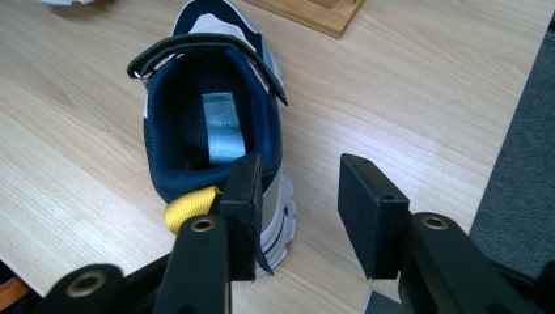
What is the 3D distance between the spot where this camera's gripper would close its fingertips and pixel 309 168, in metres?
0.113

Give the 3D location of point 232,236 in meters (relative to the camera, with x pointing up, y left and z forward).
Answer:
(-0.021, 0.012, 0.074)

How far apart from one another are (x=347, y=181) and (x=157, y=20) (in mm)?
290

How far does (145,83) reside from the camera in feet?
0.501

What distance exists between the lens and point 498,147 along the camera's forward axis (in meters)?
0.222

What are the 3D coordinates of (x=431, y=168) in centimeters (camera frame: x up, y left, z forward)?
(-0.9, -11.9, 21.9)

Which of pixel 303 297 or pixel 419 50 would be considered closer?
pixel 303 297

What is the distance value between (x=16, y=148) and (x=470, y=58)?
16.08 inches

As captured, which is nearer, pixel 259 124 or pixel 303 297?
pixel 259 124

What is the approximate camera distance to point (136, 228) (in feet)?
0.701

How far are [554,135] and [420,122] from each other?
1.013 meters

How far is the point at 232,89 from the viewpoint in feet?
0.620

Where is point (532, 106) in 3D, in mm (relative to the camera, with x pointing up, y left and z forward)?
(167, -851, 942)

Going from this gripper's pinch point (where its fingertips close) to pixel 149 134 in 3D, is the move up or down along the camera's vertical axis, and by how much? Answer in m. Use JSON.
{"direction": "up", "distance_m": 0.018}

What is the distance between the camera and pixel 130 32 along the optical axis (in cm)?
28.9

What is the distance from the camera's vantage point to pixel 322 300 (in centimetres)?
19.0

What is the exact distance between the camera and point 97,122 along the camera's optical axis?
0.250 metres

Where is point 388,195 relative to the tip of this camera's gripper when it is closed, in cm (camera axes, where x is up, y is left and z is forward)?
(-0.4, -2.0, -3.9)

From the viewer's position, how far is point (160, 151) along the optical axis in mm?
150

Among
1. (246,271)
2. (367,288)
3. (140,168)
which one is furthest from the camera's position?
(140,168)

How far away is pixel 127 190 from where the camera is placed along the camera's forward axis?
22.5 centimetres

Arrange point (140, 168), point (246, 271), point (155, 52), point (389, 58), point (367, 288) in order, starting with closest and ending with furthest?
point (246, 271) → point (155, 52) → point (367, 288) → point (140, 168) → point (389, 58)

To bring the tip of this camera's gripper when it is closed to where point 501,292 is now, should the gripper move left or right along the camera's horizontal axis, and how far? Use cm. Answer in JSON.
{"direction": "right", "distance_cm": 3.1}

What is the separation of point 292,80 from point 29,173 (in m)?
0.236

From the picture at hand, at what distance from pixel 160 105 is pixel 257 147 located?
0.185 feet

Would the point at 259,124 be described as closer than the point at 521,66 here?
Yes

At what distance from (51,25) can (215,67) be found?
0.235 meters
